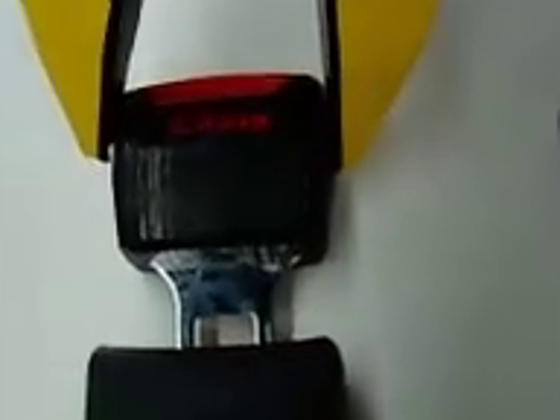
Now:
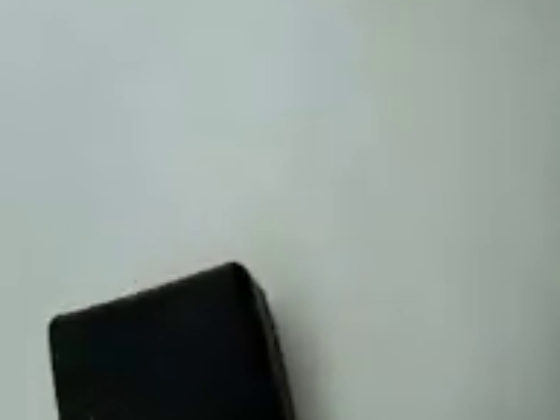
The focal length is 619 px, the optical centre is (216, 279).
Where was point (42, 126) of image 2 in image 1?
out of view
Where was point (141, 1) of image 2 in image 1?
hidden
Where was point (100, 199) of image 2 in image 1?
[46, 248]
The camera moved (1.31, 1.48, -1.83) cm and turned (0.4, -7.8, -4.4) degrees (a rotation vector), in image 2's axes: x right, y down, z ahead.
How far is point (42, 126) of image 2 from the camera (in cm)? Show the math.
Same point in image 1: out of view, so can't triangulate
Depth ≈ 21.0 cm
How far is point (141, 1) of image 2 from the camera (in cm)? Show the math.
Same point in image 1: hidden, so can't triangulate
Depth ≈ 22.3 cm
